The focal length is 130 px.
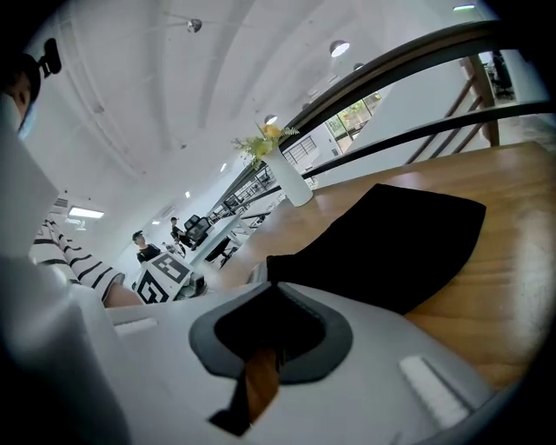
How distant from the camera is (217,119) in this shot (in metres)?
3.580

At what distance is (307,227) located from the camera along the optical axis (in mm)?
379

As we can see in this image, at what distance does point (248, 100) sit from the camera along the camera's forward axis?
3590 millimetres

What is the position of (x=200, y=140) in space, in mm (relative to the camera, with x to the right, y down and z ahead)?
(-2553, -2667, 3696)

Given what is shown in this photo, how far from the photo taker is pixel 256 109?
13.386 feet

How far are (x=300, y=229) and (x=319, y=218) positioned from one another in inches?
2.59

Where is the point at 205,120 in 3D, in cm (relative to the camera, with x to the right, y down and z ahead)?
(-225.7, -317.2, 333.4)

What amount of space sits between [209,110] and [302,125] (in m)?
4.612

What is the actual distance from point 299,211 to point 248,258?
255mm

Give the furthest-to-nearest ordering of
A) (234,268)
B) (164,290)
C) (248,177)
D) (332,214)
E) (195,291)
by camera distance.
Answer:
1. (248,177)
2. (234,268)
3. (332,214)
4. (195,291)
5. (164,290)

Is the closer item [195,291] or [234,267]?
[195,291]

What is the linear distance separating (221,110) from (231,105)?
395 mm

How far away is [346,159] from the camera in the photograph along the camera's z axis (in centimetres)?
44.4

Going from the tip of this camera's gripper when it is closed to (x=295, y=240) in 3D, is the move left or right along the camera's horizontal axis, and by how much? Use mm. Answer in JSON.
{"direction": "right", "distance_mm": 62}

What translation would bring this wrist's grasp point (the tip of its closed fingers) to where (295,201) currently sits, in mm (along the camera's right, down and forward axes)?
(84, -126, 407)

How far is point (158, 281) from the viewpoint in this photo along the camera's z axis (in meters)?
0.134

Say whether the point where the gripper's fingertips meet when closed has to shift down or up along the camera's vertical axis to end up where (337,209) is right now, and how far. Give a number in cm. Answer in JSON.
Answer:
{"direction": "up", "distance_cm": 8.2}

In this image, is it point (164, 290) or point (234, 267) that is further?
point (234, 267)

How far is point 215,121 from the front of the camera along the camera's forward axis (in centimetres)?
359.2

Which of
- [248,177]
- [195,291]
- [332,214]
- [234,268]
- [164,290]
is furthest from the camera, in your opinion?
[248,177]

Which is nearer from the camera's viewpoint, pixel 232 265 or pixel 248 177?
pixel 232 265

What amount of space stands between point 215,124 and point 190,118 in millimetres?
886

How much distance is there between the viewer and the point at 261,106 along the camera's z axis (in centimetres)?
405.6

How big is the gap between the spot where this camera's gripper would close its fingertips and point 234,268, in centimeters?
41.5

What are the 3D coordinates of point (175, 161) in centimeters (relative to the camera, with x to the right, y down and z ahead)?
(-333.2, -192.5, 352.1)

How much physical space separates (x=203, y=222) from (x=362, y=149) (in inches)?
116.67

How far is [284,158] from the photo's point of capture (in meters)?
0.451
